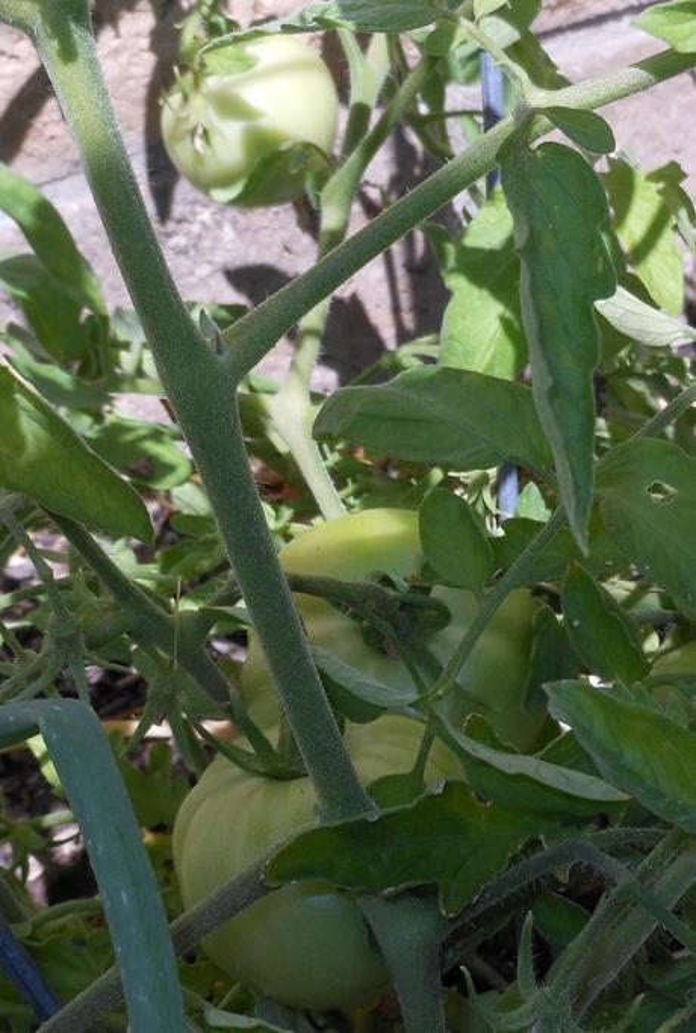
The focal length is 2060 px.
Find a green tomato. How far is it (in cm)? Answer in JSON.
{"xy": [347, 639], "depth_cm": 54.3}
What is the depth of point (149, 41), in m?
0.715
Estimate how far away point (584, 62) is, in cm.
75.1
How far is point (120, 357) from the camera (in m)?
0.653
